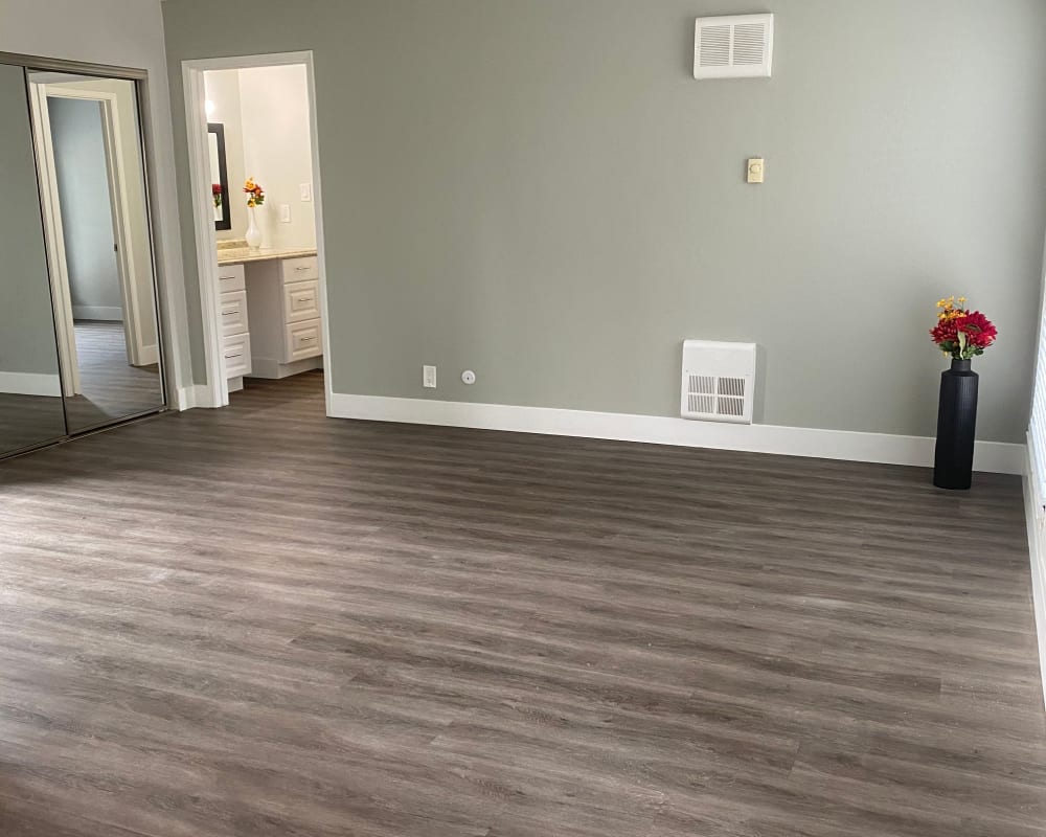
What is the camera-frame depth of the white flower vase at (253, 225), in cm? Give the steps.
Edges: (253, 207), (253, 249)
Actual size parallel to the image plane: about 32.7 cm
Size in the image = 249 - 207 = 42 px
Focal length: about 1000 px
Depth = focal length * actual size / size in the image = 1000 * 32.7 / 42 = 778.6 cm
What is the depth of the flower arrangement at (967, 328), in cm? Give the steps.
Edges: (937, 302), (985, 350)
Actual size parallel to the image plane: about 31.3 cm
Size in the image = sqrt((985 - 937)^2 + (350 - 302)^2) = 68 px
Depth = focal length * actual size / size in the image = 1000 * 31.3 / 68 = 460.3 cm
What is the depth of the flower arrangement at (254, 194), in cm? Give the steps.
Edges: (251, 177), (251, 208)
Actual size parallel to the image plane: about 23.7 cm
Size in the image = 208 - 177 = 31 px
Depth = focal length * actual size / size in the image = 1000 * 23.7 / 31 = 764.5 cm
